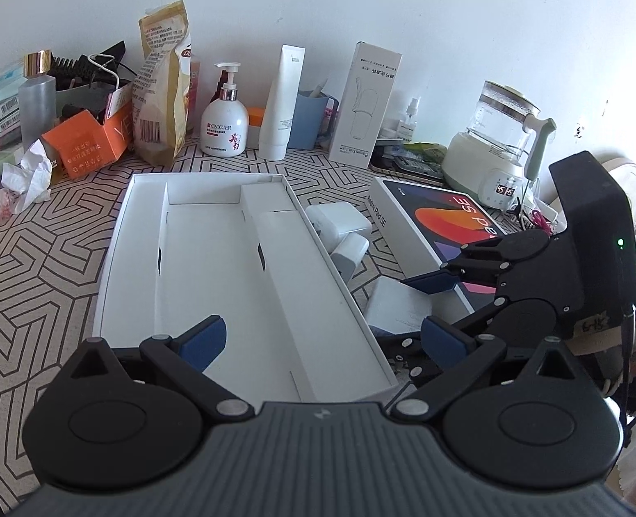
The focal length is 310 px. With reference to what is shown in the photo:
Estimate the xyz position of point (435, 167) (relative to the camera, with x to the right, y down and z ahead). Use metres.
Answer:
(0.241, -0.185, 0.575)

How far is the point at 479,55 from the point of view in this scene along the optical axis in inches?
20.23

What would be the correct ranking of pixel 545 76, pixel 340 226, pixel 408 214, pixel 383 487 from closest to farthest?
pixel 383 487 < pixel 340 226 < pixel 408 214 < pixel 545 76

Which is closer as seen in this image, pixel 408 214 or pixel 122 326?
pixel 122 326

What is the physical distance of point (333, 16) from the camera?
0.427m

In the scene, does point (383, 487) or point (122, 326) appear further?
point (122, 326)

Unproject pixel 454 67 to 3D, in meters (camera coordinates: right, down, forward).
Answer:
(0.301, -0.417, 0.529)

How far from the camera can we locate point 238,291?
24.0cm

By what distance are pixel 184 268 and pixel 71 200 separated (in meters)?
0.202

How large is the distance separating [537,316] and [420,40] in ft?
1.957

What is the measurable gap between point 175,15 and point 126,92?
0.134 m

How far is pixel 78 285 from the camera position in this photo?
0.195 metres

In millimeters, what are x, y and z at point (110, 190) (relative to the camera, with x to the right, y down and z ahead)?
(-253, -80, 303)

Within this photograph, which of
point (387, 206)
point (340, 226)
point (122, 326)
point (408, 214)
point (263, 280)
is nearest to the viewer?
point (122, 326)

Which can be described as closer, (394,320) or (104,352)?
(104,352)

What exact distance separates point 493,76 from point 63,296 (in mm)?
870

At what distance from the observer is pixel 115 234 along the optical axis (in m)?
0.206

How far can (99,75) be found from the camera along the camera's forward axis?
0.339m

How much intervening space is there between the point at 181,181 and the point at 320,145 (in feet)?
1.062

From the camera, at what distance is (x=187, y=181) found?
30.1 cm

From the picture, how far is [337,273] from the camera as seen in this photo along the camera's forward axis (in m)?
0.229

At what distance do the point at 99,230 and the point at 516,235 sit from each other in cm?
37.7

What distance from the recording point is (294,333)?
7.41 inches
